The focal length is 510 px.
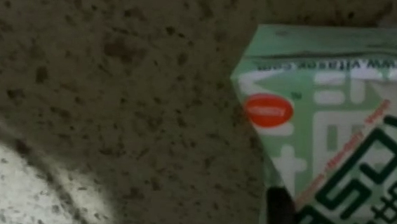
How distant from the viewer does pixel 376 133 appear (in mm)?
137

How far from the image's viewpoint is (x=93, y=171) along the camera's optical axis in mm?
237

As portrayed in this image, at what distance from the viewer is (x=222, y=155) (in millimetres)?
217

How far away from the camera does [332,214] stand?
0.150 metres

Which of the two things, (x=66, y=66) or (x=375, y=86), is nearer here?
(x=375, y=86)

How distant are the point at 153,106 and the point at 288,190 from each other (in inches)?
3.17

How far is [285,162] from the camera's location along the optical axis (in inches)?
5.77

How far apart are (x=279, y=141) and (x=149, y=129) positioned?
0.287 ft

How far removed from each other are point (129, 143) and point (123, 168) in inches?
0.53

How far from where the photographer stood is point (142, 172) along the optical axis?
9.09 inches

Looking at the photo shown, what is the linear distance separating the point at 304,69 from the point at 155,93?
0.087 metres

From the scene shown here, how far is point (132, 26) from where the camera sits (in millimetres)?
202

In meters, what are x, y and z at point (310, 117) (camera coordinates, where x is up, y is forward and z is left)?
(-0.001, 0.139, -0.031)

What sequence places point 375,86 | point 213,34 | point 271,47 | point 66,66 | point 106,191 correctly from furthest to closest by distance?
point 106,191 → point 66,66 → point 213,34 → point 271,47 → point 375,86

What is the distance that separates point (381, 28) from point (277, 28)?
3.6 centimetres

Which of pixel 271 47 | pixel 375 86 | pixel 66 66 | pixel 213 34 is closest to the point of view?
pixel 375 86

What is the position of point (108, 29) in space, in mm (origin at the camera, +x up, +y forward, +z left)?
(31, 205, 33)

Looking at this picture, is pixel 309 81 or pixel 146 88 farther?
pixel 146 88

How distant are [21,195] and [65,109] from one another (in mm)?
58

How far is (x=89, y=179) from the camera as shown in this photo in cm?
24.0

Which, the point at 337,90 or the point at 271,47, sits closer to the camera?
the point at 337,90

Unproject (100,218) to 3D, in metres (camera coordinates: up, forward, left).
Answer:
(-0.052, 0.250, 0.047)

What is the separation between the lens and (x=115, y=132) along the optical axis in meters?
0.225
